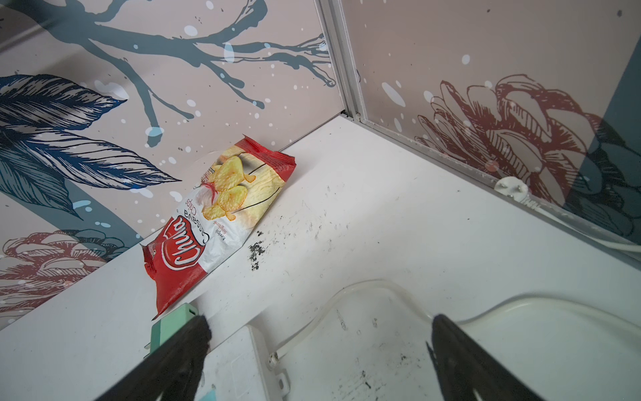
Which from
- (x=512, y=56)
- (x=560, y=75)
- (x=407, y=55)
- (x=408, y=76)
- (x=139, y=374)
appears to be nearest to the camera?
(x=139, y=374)

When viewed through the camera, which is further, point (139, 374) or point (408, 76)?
point (408, 76)

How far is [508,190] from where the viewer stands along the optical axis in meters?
0.278

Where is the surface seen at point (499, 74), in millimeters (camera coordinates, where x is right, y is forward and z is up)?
(194, 242, 123)

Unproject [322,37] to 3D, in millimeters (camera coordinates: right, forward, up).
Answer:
(7, 478, 316)

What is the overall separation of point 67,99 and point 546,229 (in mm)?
676

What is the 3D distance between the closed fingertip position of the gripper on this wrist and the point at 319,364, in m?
0.149

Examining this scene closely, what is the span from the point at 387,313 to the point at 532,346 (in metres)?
0.106

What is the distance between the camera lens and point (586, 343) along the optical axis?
160mm

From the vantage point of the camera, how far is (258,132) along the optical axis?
1.699ft

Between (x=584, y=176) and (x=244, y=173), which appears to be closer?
(x=584, y=176)

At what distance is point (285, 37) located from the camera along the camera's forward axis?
0.452 metres

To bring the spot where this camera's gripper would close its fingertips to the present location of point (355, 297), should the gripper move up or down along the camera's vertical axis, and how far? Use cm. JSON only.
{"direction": "down", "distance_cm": 4.9}

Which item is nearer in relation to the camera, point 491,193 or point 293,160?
point 491,193

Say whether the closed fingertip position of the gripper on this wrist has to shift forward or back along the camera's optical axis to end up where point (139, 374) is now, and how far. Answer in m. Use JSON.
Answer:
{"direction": "back", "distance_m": 0.031}

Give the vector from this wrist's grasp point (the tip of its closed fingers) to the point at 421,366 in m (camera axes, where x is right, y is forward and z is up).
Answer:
(0.084, 0.089, -0.079)

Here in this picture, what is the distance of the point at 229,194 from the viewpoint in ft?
1.149

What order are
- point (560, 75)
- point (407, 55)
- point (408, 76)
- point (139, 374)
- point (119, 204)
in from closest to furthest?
point (139, 374)
point (560, 75)
point (407, 55)
point (408, 76)
point (119, 204)

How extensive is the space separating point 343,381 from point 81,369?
365 millimetres

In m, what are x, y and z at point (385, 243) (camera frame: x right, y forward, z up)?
(0.079, 0.268, -0.052)

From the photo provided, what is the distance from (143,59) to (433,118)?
0.497m

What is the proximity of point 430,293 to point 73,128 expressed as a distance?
0.591 m

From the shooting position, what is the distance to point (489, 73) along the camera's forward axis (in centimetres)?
25.0

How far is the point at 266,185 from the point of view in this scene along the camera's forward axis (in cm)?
34.5

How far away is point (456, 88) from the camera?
0.297 m

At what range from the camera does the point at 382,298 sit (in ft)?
0.748

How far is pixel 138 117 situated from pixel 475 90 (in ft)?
1.797
